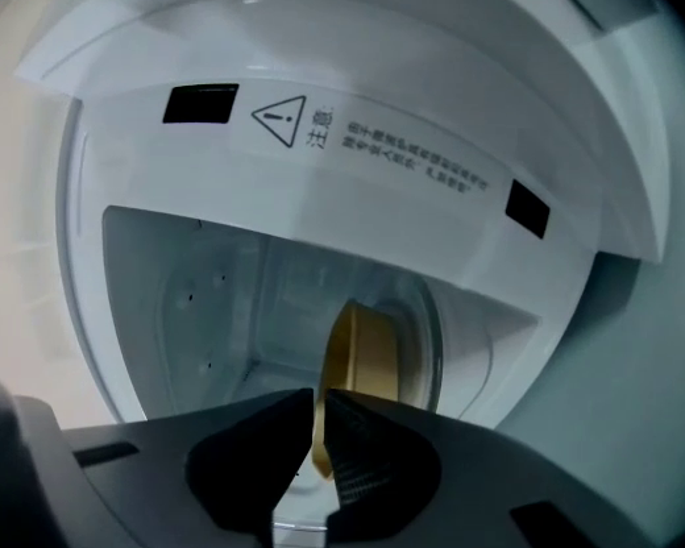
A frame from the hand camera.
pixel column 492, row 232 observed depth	2.1 inches
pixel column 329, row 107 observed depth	1.6 inches
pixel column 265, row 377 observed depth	12.8 inches
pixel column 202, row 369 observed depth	6.7 inches
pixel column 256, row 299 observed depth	11.3 inches
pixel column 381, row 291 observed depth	10.3 inches
